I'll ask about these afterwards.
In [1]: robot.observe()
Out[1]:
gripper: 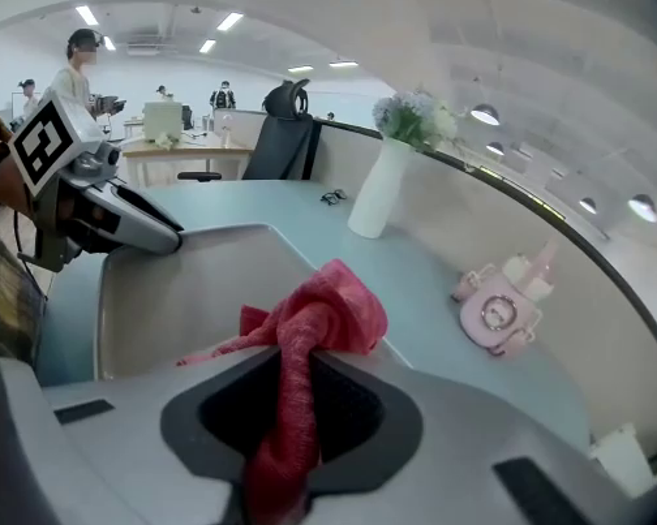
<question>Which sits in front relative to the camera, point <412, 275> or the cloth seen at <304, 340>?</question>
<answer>The cloth seen at <304, 340></answer>
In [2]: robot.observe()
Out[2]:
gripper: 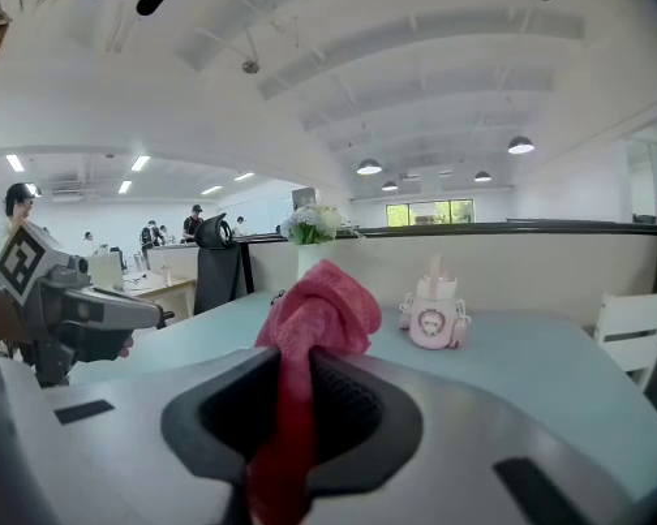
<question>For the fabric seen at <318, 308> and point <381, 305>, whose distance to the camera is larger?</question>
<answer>Point <381, 305></answer>
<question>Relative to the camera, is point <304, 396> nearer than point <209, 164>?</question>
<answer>Yes</answer>
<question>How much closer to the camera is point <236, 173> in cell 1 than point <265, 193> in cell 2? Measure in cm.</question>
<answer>421.9 cm</answer>
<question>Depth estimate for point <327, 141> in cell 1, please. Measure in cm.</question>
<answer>72.0 cm</answer>
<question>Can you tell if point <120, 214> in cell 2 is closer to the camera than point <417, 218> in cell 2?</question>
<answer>Yes</answer>
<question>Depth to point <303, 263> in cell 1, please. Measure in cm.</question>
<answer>20.8 cm</answer>
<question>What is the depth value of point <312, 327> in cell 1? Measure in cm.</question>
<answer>10.5 cm</answer>
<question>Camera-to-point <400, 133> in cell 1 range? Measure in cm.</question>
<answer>34.5 cm</answer>
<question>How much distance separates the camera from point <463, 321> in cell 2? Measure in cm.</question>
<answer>37.7 cm</answer>
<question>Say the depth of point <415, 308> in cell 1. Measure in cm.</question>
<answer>34.2 cm</answer>
